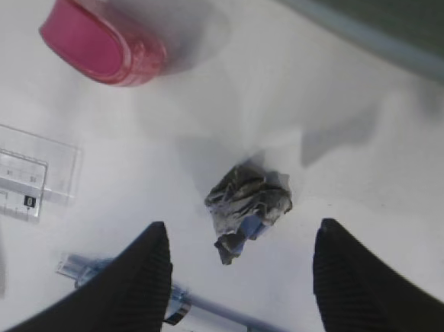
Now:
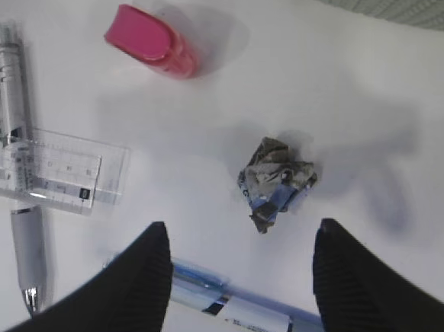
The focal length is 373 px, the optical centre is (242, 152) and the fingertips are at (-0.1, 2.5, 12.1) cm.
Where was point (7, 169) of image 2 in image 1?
out of view
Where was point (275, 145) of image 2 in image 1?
[248, 175]
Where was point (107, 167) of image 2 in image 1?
[56, 167]
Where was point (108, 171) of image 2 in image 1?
[58, 171]
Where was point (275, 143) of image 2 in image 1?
[249, 173]
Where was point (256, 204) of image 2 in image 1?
[222, 233]
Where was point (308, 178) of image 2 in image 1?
[282, 212]
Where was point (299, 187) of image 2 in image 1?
[271, 223]
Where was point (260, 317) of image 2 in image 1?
[218, 328]
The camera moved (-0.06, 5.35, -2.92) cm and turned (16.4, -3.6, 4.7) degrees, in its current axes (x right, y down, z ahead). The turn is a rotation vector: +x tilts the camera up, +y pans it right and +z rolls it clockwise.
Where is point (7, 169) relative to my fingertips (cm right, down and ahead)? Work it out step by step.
In image 1: out of view, so can't triangulate
Depth by eye ≈ 18.9 cm
Right of the camera = (x - centre x) · depth / focal length = (7 - 242) · 18.9 / 373 = -11.9 cm
Down from the camera = (y - centre y) · depth / focal length = (169 - 152) · 18.9 / 373 = 0.9 cm
From the fingertips = (right, down, depth) - fingertips = (-11.9, 0.9, 18.9) - (-0.1, 2.5, 12.1) = (-11.8, -1.6, 6.8) cm
Would closing now pinch that exact spot? no
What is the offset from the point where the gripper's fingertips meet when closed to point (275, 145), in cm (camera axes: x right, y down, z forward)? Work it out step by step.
In image 1: (248, 175)
Lens distortion: small
Corrected for the turn = (248, 175) rotated by (-16.4, 3.6, -4.7) degrees = (279, 286)
Disparity in y = 286 - 145 = 141 px
Pixels from centre = 286 - 152 = 134 px
Depth = (focal length · move down - pixels from centre · move ahead) / disparity = (373 · 5.35 - 134 · (-2.92)) / 141 = (1995.55 - (-391.28)) / 141 = 2386.83 / 141 = 16.9 cm
Right of the camera = (x - centre x) · depth / focal length = (275 - 242) · 16.9 / 373 = 1.5 cm
Down from the camera = (y - centre y) · depth / focal length = (145 - 152) · 16.9 / 373 = -0.3 cm
From the fingertips = (right, down, depth) - fingertips = (1.5, -0.3, 16.9) - (-0.1, 2.5, 12.1) = (1.6, -2.8, 4.8) cm
Would closing now pinch that exact spot? no
